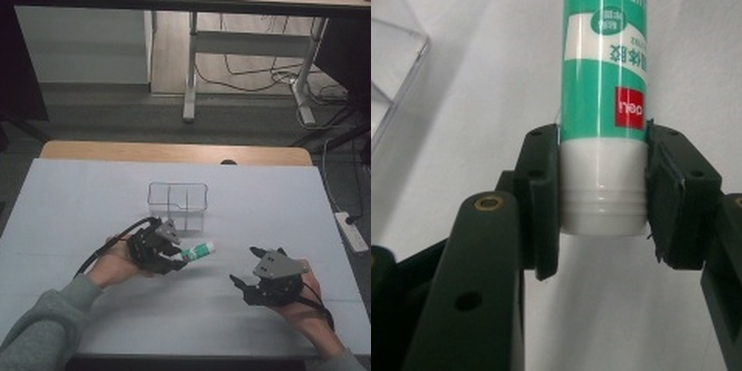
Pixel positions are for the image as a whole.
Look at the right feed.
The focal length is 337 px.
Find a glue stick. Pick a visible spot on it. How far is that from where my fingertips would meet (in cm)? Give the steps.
Where the fingertips would meet: pixel (593, 171), depth ≈ 10.8 cm
Glue stick: pixel (604, 93), depth ≈ 8.1 cm
Ahead = object depth - fingertip depth = 8.1 - 10.8 = -2.7 cm
Right of the fingertips ≈ 0.2 cm
Down from the fingertips ≈ -1.8 cm
Total distance = √(ahead² + right² + down²) = √((-2.7)² + 0.2² + (-1.8)²) = 3.3 cm
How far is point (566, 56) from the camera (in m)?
0.087
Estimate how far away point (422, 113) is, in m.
0.162
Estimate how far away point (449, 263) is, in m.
0.057
